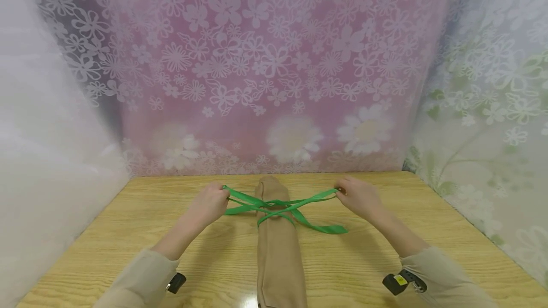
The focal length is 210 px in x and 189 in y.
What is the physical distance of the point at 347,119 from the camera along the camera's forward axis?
0.615 meters

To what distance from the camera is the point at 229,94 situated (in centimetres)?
56.8

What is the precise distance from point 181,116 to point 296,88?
339mm

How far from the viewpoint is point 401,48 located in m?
0.508

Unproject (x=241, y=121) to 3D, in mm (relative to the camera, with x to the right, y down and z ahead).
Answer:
(-79, -107, 605)

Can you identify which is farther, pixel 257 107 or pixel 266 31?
pixel 257 107

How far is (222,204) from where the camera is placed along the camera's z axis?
407mm

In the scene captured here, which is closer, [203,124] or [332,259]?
[332,259]

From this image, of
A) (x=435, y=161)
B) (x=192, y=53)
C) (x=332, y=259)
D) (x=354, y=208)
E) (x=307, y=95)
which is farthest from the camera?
(x=435, y=161)

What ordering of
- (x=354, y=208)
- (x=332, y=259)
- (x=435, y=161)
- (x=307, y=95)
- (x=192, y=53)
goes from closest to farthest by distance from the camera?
(x=354, y=208)
(x=332, y=259)
(x=192, y=53)
(x=307, y=95)
(x=435, y=161)

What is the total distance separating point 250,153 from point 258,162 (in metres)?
0.048

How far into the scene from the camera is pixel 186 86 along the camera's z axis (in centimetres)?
54.8

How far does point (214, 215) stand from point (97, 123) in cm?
45.4

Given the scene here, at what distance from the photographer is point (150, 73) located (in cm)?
51.9

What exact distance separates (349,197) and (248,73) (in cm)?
41.4

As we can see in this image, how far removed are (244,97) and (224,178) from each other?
309 mm

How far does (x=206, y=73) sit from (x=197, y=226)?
0.416m

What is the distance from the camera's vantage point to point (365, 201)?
0.380 metres

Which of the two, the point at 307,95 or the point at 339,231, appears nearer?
the point at 339,231

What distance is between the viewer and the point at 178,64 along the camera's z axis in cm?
51.3

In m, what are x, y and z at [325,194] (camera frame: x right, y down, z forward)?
(0.131, 0.103, 0.469)

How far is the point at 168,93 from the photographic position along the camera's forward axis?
551 millimetres

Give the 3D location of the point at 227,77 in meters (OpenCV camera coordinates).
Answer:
(-0.111, -0.227, 0.551)
